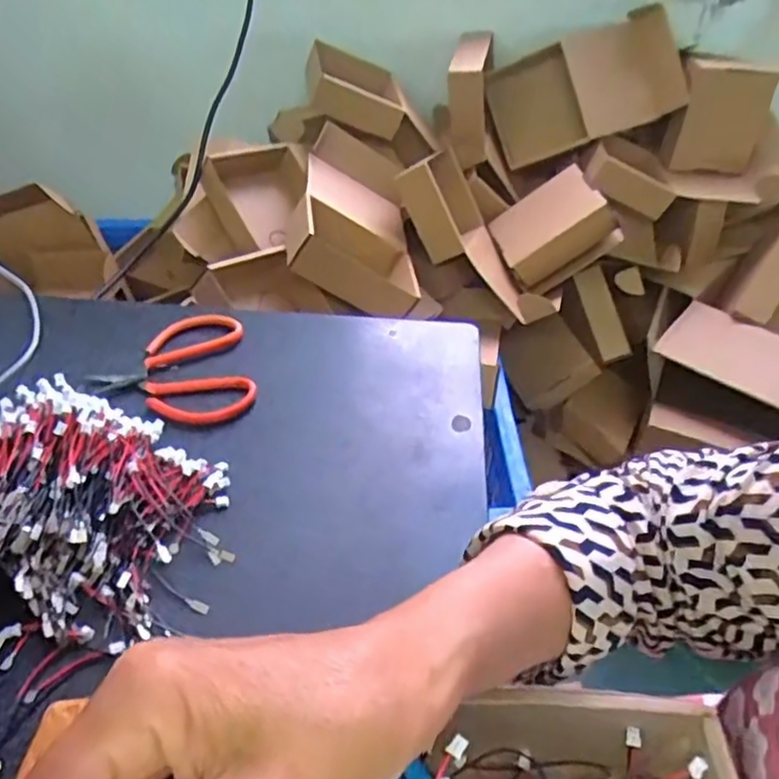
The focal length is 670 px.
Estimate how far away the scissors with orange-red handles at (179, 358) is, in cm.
46.2
